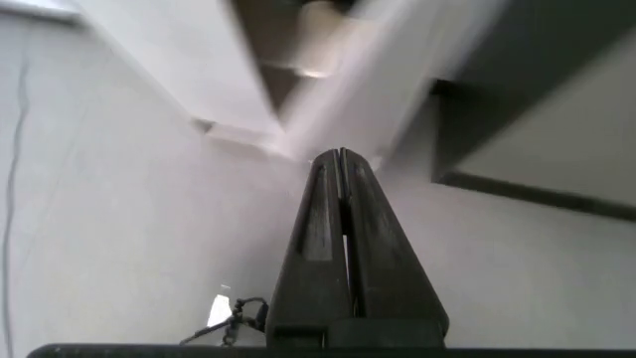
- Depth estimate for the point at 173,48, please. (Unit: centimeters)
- 60.6 cm
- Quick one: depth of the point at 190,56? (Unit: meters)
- 0.619 m
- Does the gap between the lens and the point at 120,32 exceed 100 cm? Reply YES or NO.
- NO
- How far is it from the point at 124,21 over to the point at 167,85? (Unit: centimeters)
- 22.0 cm
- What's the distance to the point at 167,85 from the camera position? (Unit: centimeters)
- 76.9 cm
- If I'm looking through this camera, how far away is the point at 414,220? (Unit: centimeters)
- 90.7 cm
